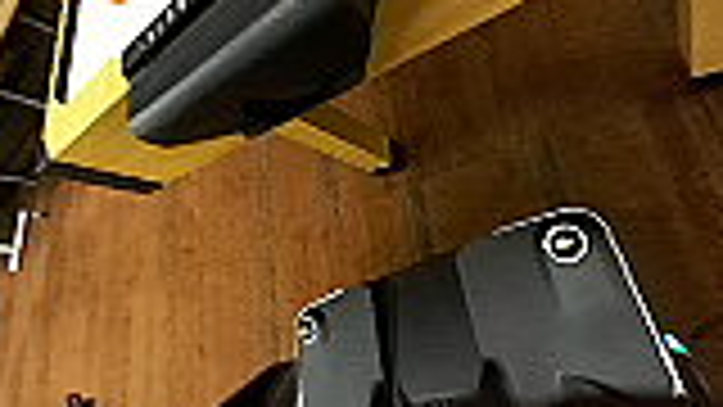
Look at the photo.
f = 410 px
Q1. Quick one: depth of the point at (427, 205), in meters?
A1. 1.050

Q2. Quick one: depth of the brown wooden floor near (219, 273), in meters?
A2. 1.624

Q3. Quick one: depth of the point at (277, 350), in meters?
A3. 1.323

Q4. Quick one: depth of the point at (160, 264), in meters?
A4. 1.992

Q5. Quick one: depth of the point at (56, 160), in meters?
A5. 0.500

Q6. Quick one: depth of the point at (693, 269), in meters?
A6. 0.702

